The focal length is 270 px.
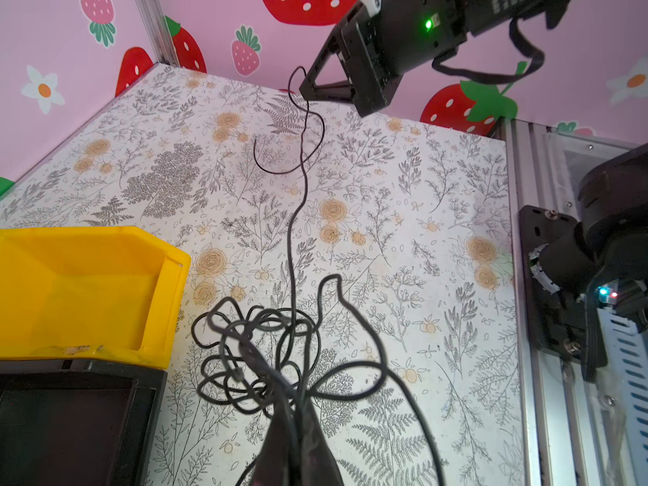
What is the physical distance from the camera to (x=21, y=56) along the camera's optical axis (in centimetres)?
37.2

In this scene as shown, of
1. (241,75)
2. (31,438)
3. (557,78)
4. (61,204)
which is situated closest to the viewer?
(31,438)

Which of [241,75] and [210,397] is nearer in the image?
[210,397]

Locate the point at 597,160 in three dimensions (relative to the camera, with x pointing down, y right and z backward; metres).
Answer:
(-0.124, 0.443, -0.502)

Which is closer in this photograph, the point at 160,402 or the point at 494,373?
the point at 160,402

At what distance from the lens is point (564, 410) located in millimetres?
292

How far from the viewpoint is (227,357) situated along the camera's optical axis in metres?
0.28

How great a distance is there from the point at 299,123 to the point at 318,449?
502mm

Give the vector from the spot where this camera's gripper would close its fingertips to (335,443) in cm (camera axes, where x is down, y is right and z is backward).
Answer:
(12.2, 2.1, -16.0)

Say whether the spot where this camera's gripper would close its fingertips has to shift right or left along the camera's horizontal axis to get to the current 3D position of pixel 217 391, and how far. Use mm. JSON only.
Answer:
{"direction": "left", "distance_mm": 98}

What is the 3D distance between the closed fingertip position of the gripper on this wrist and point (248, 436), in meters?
0.20

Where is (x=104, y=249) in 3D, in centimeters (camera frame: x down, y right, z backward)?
(0.7, -23.9, -27.1)

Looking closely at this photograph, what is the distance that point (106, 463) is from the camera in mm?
216

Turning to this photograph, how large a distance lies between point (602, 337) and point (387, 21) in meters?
0.38

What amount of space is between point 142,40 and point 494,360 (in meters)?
0.82

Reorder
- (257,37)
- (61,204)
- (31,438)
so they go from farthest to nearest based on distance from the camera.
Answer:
(257,37) > (61,204) > (31,438)

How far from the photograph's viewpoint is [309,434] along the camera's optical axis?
0.07 metres

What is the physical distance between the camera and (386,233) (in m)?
0.39

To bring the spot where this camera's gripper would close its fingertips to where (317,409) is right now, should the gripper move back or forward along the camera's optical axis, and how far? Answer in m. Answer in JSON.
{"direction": "forward", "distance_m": 0.173}

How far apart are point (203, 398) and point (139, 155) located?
1.229 ft

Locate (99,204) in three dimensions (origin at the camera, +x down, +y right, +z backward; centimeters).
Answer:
(-5.2, -32.7, -36.4)

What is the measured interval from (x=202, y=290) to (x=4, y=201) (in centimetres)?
33.8

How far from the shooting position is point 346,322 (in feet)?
1.03

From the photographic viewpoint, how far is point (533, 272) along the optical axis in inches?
14.11

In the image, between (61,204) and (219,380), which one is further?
(61,204)

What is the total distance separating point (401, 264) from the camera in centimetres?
36.3

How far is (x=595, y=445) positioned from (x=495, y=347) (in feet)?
0.35
